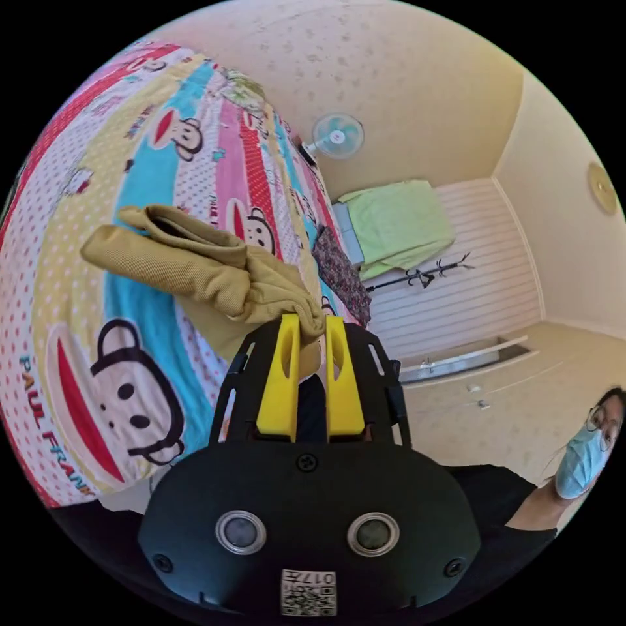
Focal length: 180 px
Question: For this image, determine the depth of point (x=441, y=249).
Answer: 179.0 centimeters

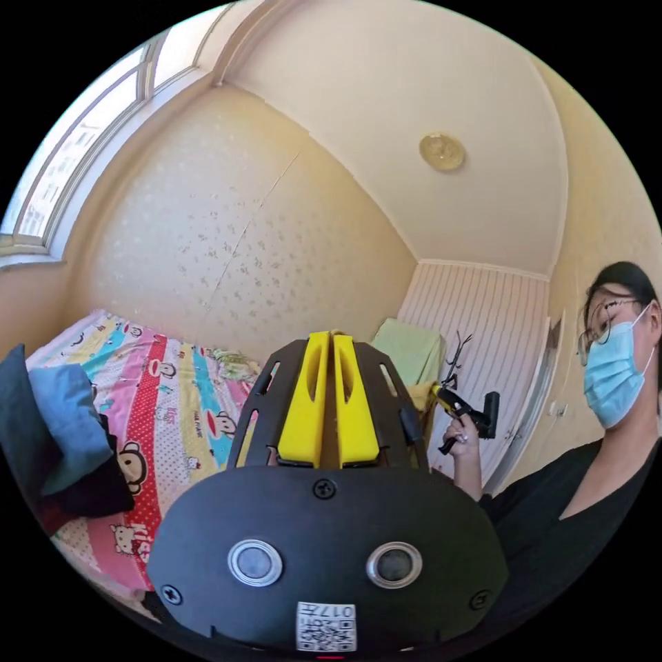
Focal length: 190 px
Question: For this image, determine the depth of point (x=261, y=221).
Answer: 154.5 centimeters

